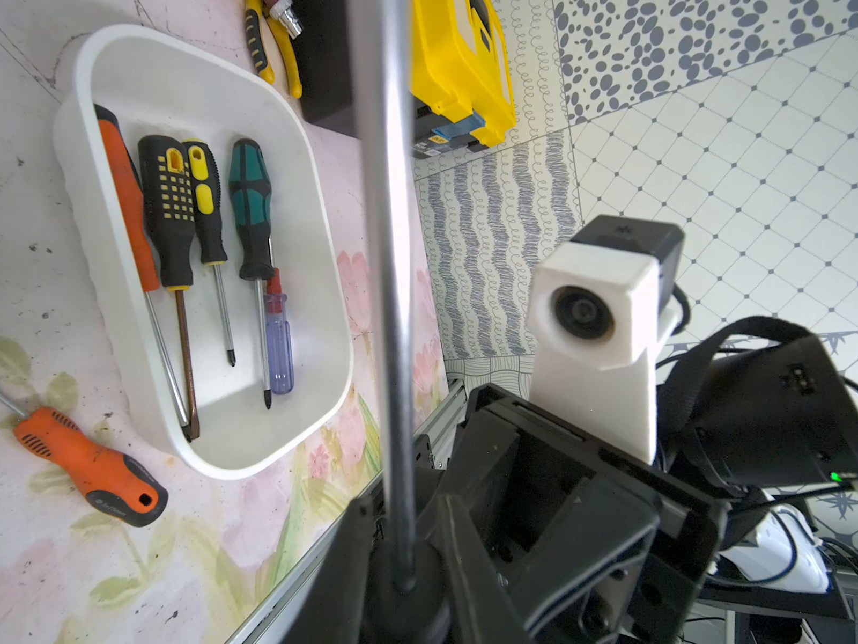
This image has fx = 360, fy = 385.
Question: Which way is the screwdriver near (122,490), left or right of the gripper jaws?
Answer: left

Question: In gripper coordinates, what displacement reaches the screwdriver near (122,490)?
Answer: 15.4 cm left; 8.2 cm down; 7.3 cm forward.

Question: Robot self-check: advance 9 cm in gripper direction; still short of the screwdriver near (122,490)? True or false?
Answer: False.

